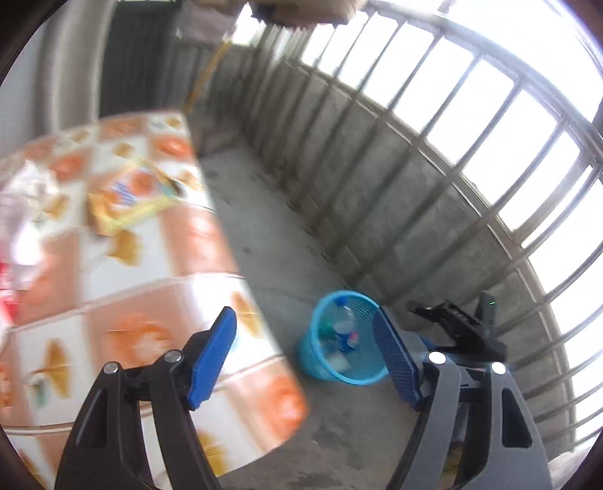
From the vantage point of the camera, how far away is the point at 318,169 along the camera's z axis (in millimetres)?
933

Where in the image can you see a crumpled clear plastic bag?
(26,200)

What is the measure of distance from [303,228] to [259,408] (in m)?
0.882

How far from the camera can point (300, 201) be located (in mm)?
1051

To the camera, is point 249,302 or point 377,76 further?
point 377,76

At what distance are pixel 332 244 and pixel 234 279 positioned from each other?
0.751 m

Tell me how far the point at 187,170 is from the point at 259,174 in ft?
2.958

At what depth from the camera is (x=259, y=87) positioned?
1090mm

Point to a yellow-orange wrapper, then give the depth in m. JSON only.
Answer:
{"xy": [132, 196], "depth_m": 0.204}

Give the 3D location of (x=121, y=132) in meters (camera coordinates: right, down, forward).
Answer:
(-0.300, -0.201, 0.257)

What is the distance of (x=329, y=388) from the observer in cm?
61.4

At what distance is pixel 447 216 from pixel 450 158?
19.5 cm

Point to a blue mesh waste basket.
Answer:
[320,358]

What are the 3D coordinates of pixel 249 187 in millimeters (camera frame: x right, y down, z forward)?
(-243, -303, 1021)

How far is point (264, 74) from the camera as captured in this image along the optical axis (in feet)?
3.383

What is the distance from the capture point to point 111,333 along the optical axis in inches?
4.88

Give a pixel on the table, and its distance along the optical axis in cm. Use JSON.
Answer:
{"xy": [124, 302], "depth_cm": 14.4}

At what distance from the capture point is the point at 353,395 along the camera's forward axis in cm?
62.4

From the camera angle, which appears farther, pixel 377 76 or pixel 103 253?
pixel 377 76

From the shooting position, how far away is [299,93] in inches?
34.49
